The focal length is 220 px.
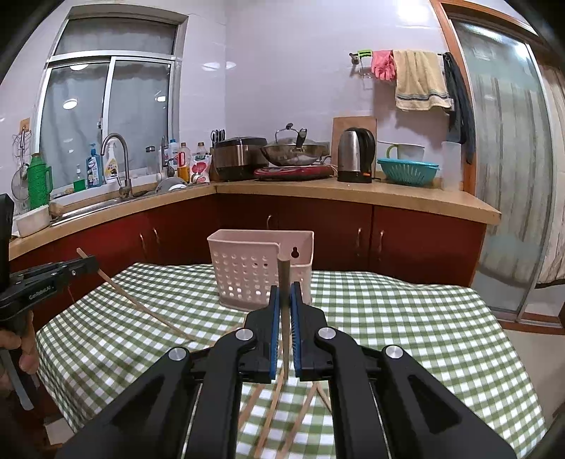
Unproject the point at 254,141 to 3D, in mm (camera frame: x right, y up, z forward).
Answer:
(-155, 516, 1068)

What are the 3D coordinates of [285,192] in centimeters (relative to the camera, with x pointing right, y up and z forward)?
(0.5, 16.3, 76.3)

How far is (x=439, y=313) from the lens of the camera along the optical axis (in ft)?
1.099

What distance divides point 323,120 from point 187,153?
0.858 metres

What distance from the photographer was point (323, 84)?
105.9 cm

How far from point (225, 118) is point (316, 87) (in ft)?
2.774

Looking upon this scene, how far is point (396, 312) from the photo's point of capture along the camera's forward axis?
363 mm

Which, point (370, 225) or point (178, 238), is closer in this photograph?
point (370, 225)

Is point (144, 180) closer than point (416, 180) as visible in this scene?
No

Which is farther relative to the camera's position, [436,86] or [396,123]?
[396,123]

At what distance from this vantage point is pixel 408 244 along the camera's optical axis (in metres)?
0.578

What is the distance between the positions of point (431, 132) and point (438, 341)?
1026mm

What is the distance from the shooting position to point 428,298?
386 millimetres

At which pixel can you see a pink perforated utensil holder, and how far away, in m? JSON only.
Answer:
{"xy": [247, 272], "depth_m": 0.371}

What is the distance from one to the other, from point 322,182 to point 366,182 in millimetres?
181

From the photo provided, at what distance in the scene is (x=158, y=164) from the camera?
1260 mm

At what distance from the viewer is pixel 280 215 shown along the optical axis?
0.820m

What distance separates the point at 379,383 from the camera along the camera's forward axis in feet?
0.182
